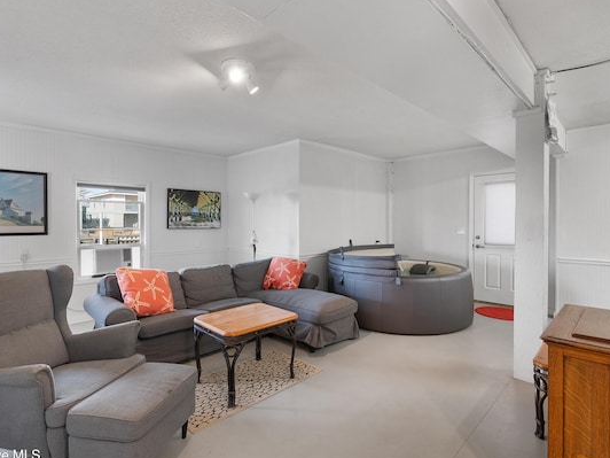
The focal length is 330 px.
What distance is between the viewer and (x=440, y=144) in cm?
521

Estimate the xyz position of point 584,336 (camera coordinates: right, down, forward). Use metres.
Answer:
(1.06, 0.41, 1.27)

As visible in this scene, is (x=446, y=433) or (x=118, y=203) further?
(x=118, y=203)

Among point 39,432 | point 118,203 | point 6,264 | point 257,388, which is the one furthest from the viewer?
point 118,203

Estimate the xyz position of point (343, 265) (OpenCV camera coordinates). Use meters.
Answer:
(0.53, 0.51, 4.60)

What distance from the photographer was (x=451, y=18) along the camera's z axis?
61.5 inches

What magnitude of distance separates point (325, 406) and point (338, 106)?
280 cm

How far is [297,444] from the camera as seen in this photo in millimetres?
2011

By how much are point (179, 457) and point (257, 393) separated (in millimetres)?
806

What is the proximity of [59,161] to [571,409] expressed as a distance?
5557 mm

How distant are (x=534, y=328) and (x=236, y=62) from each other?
124 inches

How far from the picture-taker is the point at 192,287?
378cm

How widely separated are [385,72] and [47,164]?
446 centimetres

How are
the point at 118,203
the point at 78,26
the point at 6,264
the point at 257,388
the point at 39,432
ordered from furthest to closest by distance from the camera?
the point at 118,203, the point at 6,264, the point at 257,388, the point at 78,26, the point at 39,432

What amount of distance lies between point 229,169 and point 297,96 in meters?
3.23

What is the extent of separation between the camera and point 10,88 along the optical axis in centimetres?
304

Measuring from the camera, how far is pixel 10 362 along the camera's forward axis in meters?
1.91

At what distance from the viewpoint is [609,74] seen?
2739 millimetres

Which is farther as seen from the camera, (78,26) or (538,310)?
(538,310)

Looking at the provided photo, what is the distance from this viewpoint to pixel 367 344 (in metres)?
3.68

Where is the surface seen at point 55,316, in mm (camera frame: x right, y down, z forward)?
(-1732, 606, 2297)

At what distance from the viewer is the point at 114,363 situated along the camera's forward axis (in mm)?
2126

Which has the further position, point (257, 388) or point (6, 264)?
point (6, 264)
